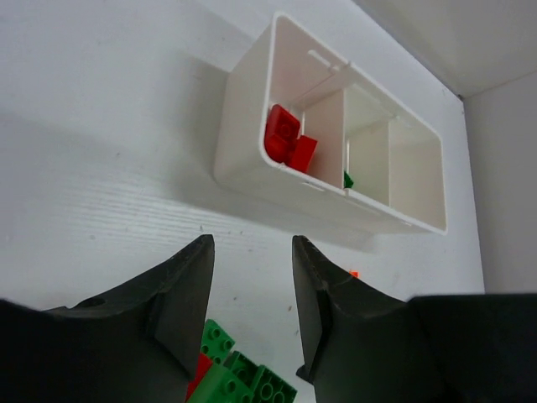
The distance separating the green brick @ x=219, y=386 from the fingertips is 12.0 cm.
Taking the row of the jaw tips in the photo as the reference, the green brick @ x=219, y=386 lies below it.
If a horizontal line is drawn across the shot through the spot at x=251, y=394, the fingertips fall above it.
